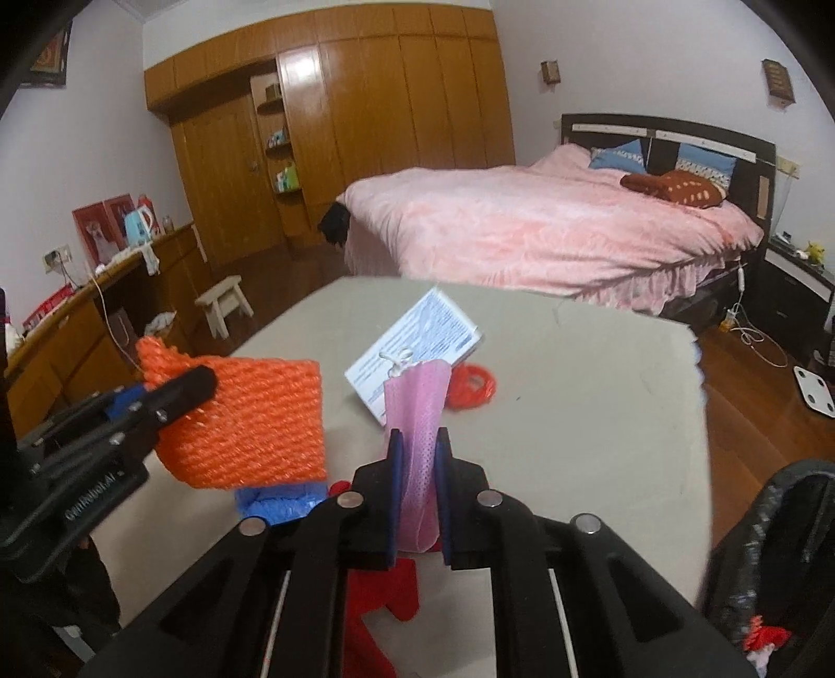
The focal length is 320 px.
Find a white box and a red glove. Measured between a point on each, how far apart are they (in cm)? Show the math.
White box: at (413, 350), depth ~ 24.3 cm
Red glove: at (380, 600), depth ~ 14.2 cm
Offset in the image plane ~ 14.4 cm
Depth offset = 24.3 - 14.2 = 10.1 cm
Straight-line distance = sqrt(offset in the image plane**2 + depth offset**2) = sqrt(14.4**2 + 10.1**2) = 17.6 cm
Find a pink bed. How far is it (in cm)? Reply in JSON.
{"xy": [547, 230], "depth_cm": 63.5}
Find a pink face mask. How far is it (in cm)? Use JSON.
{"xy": [419, 412], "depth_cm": 11.6}
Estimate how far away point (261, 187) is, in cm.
282.4
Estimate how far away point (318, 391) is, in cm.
15.9
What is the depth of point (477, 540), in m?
0.066
